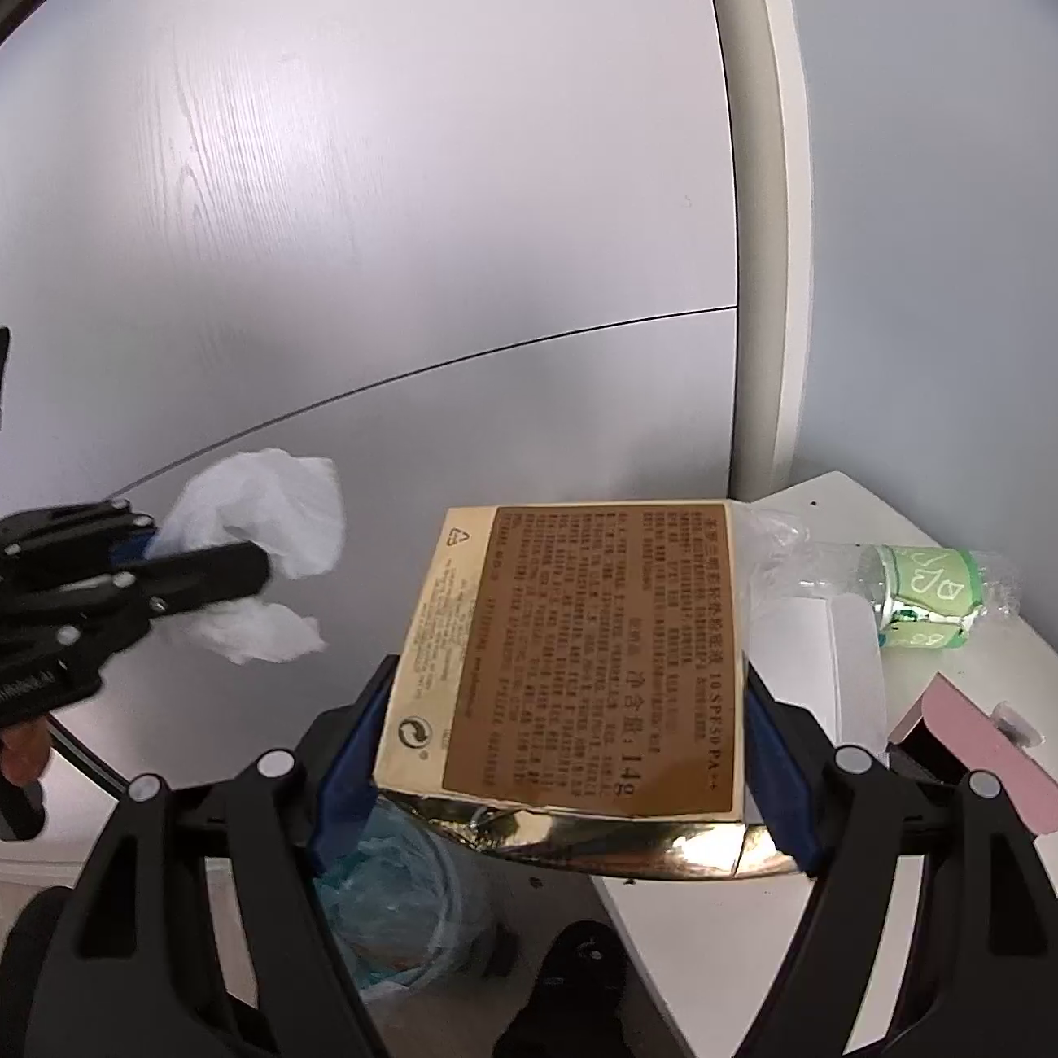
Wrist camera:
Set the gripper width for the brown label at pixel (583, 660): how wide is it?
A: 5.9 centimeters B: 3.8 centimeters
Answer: A
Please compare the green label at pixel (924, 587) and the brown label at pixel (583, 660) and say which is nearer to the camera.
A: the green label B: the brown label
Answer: B
